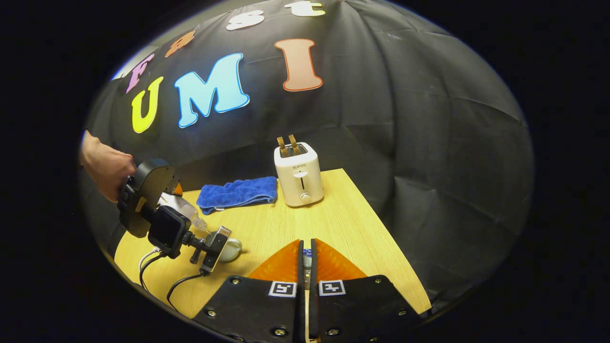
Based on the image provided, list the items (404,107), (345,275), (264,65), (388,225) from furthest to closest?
(388,225) > (264,65) > (404,107) > (345,275)

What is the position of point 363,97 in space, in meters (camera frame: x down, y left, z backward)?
(-0.341, -0.223, -0.488)

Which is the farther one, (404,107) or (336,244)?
(404,107)

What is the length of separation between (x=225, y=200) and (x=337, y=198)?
39.1 cm

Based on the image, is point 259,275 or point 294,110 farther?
point 294,110

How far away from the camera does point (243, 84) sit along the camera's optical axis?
45.2cm

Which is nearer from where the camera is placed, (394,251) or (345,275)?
(345,275)

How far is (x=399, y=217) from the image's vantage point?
1.698ft

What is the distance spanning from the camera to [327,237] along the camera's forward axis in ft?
1.036

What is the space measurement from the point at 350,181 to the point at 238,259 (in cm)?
46.1

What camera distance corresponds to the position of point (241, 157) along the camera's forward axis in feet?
1.973

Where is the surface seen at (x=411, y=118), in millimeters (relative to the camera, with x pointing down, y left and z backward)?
(-220, -357, -395)

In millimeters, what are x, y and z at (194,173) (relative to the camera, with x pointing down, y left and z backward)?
(-12, 543, -601)

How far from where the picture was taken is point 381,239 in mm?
265

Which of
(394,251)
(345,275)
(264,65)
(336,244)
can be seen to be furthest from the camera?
(264,65)

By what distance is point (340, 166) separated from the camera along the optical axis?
674 millimetres

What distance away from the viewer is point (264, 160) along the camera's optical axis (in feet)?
2.043

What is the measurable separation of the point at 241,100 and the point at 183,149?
376 mm

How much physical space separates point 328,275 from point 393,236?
0.644 metres

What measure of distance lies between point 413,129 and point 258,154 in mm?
602

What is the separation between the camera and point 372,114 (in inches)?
19.65

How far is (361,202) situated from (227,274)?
0.408 metres

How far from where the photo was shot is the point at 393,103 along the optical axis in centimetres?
42.6
